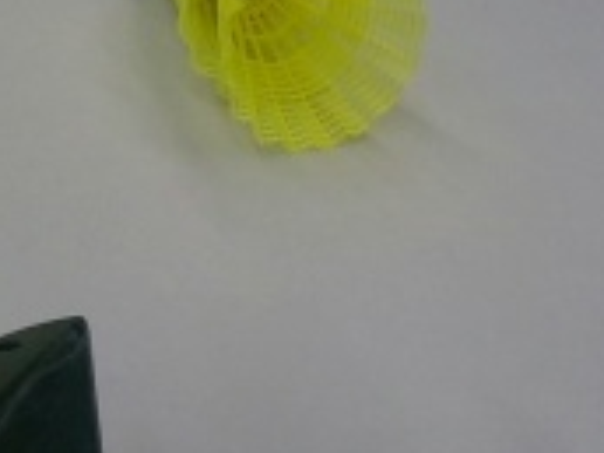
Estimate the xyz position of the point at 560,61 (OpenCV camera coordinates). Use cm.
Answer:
(10.4, -6.6, 30.8)

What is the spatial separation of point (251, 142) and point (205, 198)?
0.031m

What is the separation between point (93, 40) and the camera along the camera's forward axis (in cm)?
26.3

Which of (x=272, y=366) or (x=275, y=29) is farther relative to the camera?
(x=275, y=29)

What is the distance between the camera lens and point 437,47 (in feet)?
0.988

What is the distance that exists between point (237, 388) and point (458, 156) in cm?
11.9

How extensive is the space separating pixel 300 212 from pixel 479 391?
71 millimetres

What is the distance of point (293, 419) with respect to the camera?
0.157 meters

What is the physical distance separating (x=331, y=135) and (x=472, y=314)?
0.254 ft

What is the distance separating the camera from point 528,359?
0.591 ft

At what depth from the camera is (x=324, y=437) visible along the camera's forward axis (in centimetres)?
15.5

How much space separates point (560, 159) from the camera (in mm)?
251

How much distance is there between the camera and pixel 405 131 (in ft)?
0.821

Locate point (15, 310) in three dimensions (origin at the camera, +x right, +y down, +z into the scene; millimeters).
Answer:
(-62, 19, 170)

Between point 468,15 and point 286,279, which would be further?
point 468,15

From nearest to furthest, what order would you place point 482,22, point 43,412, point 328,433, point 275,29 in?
point 43,412 < point 328,433 < point 275,29 < point 482,22

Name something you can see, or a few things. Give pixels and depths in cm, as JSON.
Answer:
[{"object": "shuttlecock", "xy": [296, 5], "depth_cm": 24.6}]

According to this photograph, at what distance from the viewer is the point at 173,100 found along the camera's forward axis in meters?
0.244
